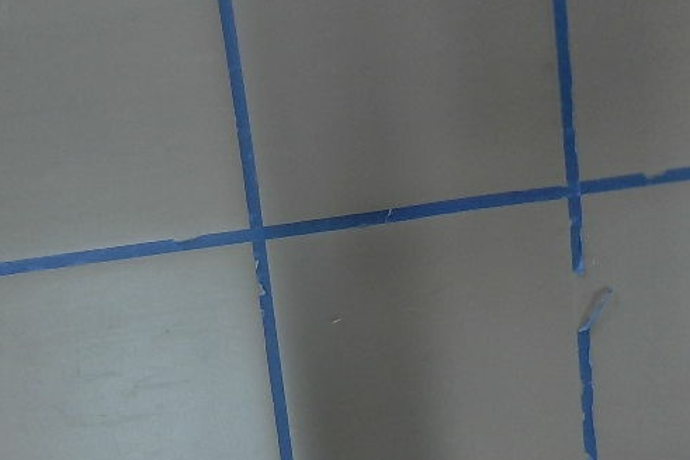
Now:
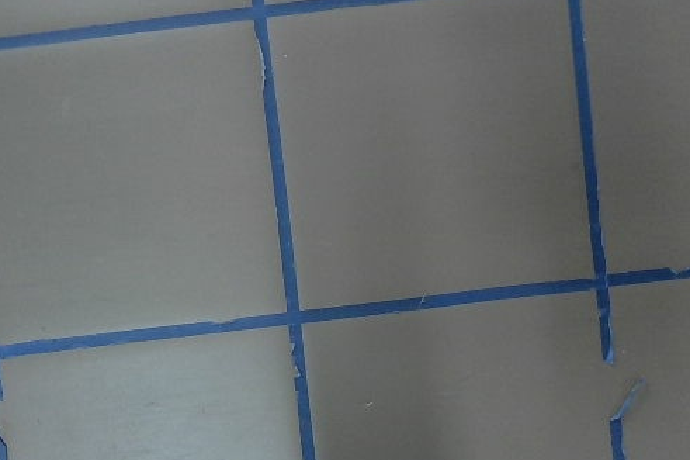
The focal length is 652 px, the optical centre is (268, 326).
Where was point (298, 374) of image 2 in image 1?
[263, 292]
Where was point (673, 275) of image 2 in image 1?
[647, 180]
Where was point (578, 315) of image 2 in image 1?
[549, 225]
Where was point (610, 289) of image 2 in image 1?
[582, 197]
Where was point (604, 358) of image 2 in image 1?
[575, 268]
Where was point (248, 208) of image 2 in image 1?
[205, 118]
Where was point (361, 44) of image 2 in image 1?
out of view
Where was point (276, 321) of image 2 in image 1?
[239, 238]
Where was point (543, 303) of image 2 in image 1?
[513, 213]
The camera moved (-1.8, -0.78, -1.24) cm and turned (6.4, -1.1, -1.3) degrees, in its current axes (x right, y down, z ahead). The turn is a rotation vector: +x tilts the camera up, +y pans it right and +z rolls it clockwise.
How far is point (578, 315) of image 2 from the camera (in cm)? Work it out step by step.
In image 1: (549, 225)
Lens distortion: small
Corrected for the turn = (549, 225) rotated by (-6.4, 1.1, 1.3) degrees = (562, 305)
Parallax in x = 562 - 578 = -16 px
Pixels from centre = 562 - 268 = 294 px
Depth = (focal length * move right - pixels from centre * move ahead) / parallax = (652 * (-1.8) - 294 * (-1.24)) / (-16) = (-1173.6 - (-364.56)) / (-16) = -809.04 / (-16) = 50.6 cm
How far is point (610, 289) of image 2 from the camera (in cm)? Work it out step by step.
In image 1: (582, 197)
Lens distortion: small
Corrected for the turn = (582, 197) rotated by (-6.4, 1.1, 1.3) degrees = (595, 278)
Parallax in x = 595 - 610 = -15 px
Pixels from centre = 595 - 268 = 327 px
Depth = (focal length * move right - pixels from centre * move ahead) / parallax = (652 * (-1.8) - 327 * (-1.24)) / (-15) = (-1173.6 - (-405.48)) / (-15) = -768.12 / (-15) = 51.2 cm
